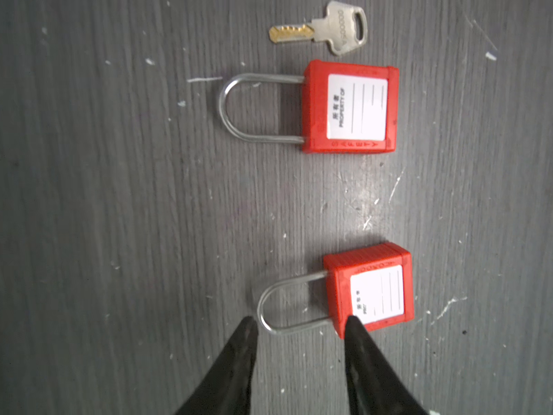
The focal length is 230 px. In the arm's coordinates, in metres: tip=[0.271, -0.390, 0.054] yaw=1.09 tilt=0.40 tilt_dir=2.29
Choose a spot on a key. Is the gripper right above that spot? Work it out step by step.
Key: at (335, 29)
Going straight down, the gripper lands at: (286, 286)
Gap right in the picture ≈ 0.026 m
Gap up in the picture ≈ 0.131 m
Picture right, in the arm's axes = (cos(yaw), sin(yaw)) = (cos(1.09), sin(1.09)) = (0.462, 0.887)
Picture up, in the arm's axes = (-sin(yaw), cos(yaw)) = (-0.887, 0.462)
Move = gap right × picture right + gap up × picture up = 0.026 × (0.462, 0.887) + 0.131 × (-0.887, 0.462) = (-0.104, 0.084) m
Goal = tip + move = (0.271, -0.390) + (-0.104, 0.084) = (0.167, -0.306) m
Length of the move = √((-0.104)² + 0.084²) = 0.134 m
Lined up (within 0.02 m)? 0.134 ≥ 0.02, so no
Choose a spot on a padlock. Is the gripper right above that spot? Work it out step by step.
Padlock: at (349, 94)
Going straight down, the gripper lands at: (286, 286)
Gap right in the picture ≈ 0.028 m
Gap up in the picture ≈ 0.095 m
Picture right, in the arm's axes = (cos(yaw), sin(yaw)) = (cos(1.09), sin(1.09)) = (0.462, 0.887)
Picture up, in the arm's axes = (-sin(yaw), cos(yaw)) = (-0.887, 0.462)
Move = gap right × picture right + gap up × picture up = 0.028 × (0.462, 0.887) + 0.095 × (-0.887, 0.462) = (-0.071, 0.069) m
Goal = tip + move = (0.271, -0.390) + (-0.071, 0.069) = (0.200, -0.321) m
Length of the move = √((-0.071)² + 0.069²) = 0.099 m
Lined up (within 0.02 m)? 0.099 ≥ 0.02, so no
